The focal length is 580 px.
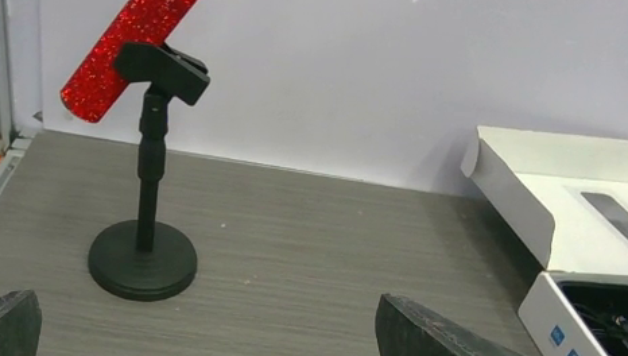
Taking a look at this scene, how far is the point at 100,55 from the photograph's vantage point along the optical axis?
434 mm

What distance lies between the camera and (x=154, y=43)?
1.433ft

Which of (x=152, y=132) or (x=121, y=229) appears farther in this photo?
(x=121, y=229)

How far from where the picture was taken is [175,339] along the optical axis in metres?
0.50

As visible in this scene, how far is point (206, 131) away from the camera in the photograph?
774 millimetres

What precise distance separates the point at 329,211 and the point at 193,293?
0.23 meters

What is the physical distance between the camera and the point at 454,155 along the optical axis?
32.61 inches

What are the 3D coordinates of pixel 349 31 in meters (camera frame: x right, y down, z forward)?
(0.039, -0.172, 0.727)

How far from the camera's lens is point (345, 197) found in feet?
2.50

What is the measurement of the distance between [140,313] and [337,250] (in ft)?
0.80

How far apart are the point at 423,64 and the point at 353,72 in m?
0.08

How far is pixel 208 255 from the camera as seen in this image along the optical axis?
60.5 centimetres

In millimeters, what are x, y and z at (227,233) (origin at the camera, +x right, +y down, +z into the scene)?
(-98, 62, 641)

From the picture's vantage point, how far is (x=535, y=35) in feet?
2.47

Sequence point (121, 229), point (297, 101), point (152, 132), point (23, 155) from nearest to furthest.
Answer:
point (152, 132)
point (121, 229)
point (23, 155)
point (297, 101)

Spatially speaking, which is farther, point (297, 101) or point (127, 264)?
point (297, 101)

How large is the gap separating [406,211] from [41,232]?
447 millimetres

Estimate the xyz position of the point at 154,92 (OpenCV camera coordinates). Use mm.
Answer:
(-131, -70, 469)

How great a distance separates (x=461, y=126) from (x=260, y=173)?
0.27 meters

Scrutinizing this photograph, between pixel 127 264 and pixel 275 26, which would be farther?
pixel 275 26

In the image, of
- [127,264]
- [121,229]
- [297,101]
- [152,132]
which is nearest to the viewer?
[152,132]

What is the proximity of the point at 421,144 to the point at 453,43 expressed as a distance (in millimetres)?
135

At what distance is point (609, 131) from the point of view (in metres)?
0.83
